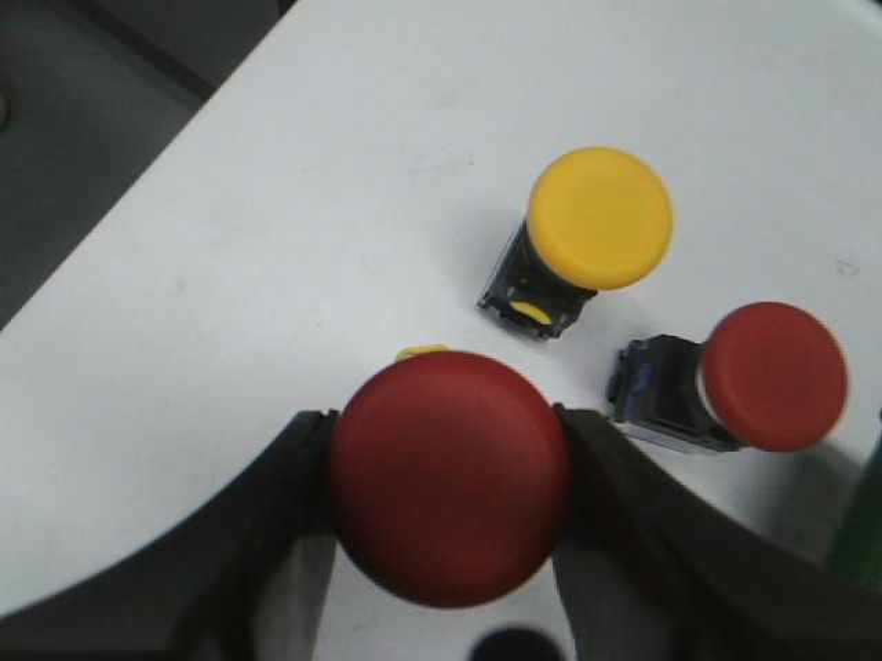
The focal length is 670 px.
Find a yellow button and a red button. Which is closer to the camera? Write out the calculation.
Yellow button: at (598, 214), depth ≈ 17.4 cm
Red button: at (448, 464), depth ≈ 10.5 cm
Compare the depths: 10.5 < 17.4
Closer to the camera: red button
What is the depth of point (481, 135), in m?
0.259
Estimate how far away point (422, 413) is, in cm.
10.7
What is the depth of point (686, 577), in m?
0.073
